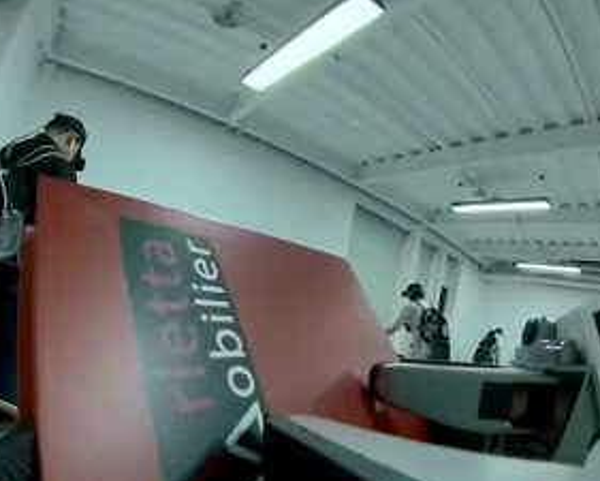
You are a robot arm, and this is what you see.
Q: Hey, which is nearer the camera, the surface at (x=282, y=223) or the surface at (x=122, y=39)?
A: the surface at (x=122, y=39)
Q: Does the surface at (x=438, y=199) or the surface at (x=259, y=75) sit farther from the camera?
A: the surface at (x=438, y=199)
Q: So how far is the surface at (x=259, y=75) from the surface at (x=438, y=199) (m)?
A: 3.76 metres
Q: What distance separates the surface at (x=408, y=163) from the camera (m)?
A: 3.93 metres
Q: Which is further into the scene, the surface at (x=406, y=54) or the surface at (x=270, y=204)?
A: the surface at (x=270, y=204)
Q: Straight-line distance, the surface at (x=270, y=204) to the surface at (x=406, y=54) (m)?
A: 2.09 metres
